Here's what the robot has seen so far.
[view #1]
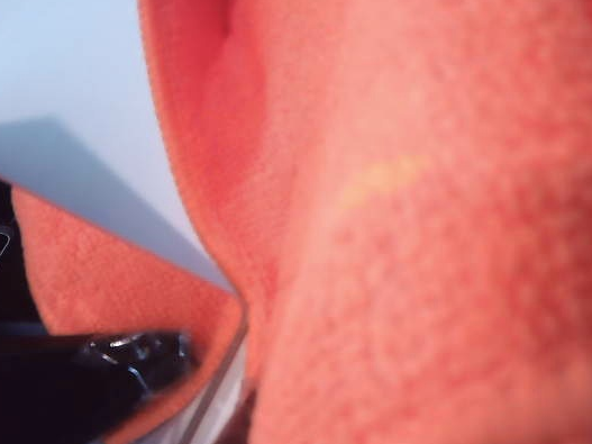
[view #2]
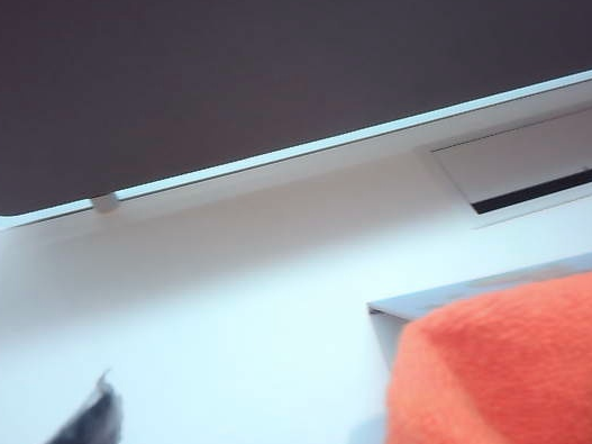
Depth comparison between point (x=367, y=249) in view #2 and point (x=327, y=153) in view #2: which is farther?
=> point (x=327, y=153) in view #2
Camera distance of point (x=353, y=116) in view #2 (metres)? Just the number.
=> 0.488
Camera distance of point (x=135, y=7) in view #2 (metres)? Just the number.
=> 0.364
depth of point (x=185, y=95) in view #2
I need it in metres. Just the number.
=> 0.424
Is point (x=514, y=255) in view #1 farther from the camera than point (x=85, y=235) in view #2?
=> nope
